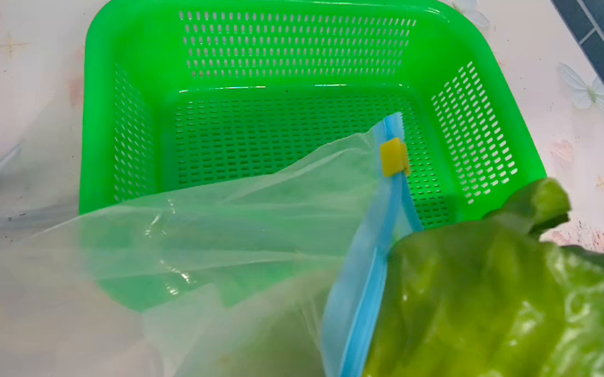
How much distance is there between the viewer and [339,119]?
1.356 ft

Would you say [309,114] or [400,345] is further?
[309,114]

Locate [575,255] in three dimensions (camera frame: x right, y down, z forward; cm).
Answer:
(6.6, 1.5, 8.2)

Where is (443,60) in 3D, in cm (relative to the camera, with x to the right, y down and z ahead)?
(15.5, -12.9, 37.8)

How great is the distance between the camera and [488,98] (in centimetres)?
33.6

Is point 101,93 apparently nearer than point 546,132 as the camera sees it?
Yes

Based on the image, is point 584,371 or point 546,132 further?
point 546,132

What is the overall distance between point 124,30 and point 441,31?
29.4cm

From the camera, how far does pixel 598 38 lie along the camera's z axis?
561mm

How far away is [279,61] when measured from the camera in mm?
387

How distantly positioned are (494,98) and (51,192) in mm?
408

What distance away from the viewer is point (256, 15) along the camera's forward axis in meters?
0.341

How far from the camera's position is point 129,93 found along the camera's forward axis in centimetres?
32.2

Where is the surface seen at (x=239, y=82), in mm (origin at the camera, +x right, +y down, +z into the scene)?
(-65, -107, 403)

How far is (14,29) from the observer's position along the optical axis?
40.4cm

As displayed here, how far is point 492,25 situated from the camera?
548 millimetres

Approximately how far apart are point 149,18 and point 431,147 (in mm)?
302

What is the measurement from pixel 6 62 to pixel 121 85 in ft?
0.551

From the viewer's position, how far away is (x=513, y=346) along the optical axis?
7.8 cm

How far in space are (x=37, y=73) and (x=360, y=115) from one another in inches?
12.89

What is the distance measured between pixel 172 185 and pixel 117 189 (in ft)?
0.270

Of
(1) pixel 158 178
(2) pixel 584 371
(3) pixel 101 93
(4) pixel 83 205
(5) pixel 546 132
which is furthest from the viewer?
(5) pixel 546 132

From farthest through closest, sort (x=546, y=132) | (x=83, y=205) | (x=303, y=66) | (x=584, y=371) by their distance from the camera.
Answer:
(x=546, y=132) > (x=303, y=66) > (x=83, y=205) > (x=584, y=371)
